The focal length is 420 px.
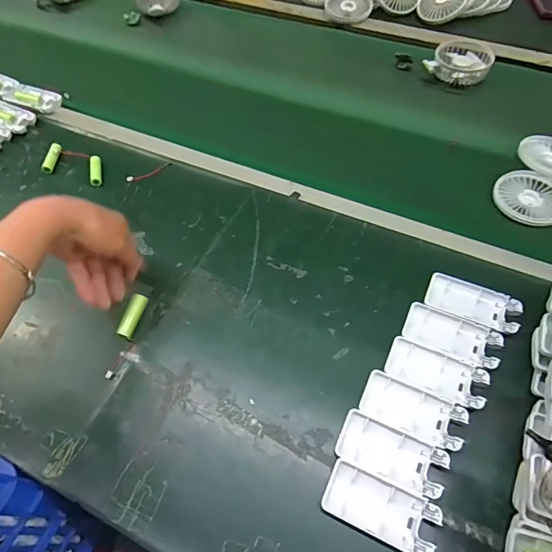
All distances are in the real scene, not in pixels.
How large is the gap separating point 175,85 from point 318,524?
2.238 ft

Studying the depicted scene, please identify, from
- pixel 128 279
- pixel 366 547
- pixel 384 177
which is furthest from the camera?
pixel 384 177

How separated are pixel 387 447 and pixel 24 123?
71.0 centimetres

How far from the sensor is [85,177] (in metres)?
0.61

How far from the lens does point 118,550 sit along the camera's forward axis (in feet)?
1.73

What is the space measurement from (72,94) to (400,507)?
0.77m

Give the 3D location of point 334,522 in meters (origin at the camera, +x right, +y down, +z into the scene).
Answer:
(0.049, 0.207, 0.355)

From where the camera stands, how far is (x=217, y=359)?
0.45 metres

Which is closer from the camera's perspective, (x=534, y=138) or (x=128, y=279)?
(x=128, y=279)

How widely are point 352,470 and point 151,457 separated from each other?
187 mm

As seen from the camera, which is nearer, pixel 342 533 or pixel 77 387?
pixel 342 533

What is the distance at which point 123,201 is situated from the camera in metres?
0.57

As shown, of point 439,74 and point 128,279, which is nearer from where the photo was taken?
point 128,279

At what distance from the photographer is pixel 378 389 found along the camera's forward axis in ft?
1.34

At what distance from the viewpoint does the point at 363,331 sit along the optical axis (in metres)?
0.45

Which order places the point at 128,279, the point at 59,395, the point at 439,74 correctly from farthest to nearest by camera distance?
the point at 439,74
the point at 128,279
the point at 59,395

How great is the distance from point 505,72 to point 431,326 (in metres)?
0.53

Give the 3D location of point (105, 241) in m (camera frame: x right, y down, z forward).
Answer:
(-0.165, -0.033, 0.410)

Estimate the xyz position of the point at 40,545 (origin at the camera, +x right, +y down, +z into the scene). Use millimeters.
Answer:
(-267, 304, 478)

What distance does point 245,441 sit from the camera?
15.76 inches

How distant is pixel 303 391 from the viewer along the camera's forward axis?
1.394 feet

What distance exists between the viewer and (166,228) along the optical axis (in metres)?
0.56

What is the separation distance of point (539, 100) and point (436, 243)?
1.287ft
